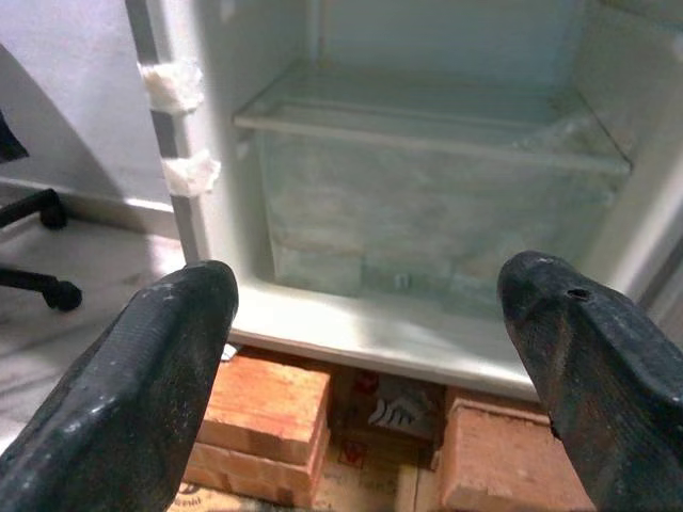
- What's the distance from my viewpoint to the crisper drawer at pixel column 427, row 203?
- 18.1 in
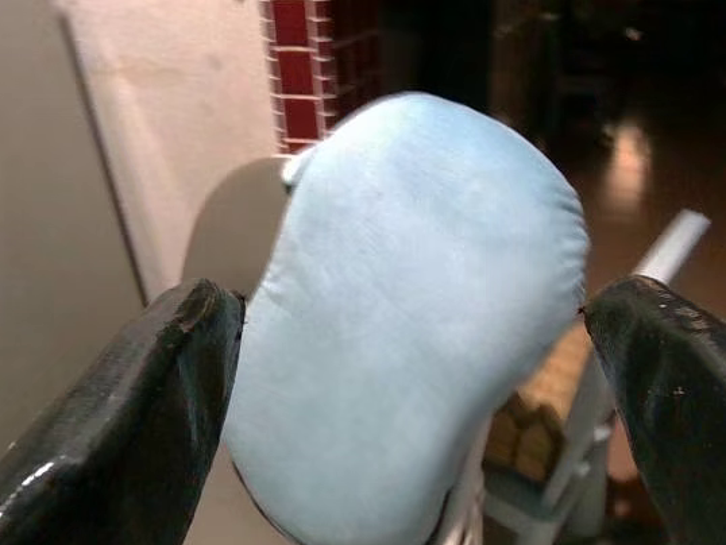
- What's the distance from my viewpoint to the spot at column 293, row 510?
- 21.6 in
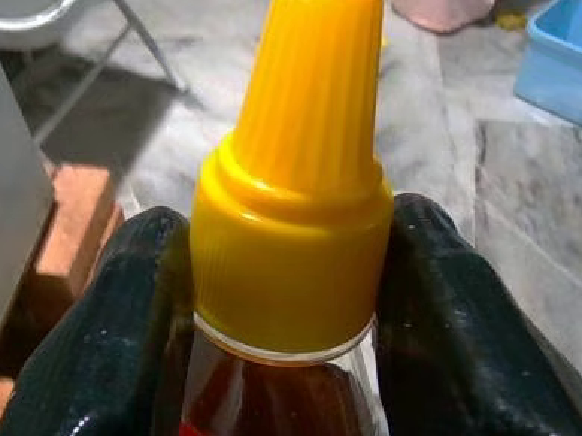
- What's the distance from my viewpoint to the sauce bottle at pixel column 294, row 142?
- 2.8 in
